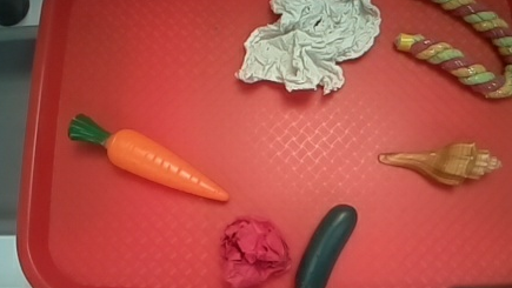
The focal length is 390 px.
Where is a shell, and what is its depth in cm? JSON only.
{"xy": [449, 163], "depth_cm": 27.3}
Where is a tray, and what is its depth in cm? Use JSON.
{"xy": [93, 19], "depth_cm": 30.8}
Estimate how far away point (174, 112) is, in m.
0.30
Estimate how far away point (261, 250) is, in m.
0.25
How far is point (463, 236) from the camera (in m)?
0.29
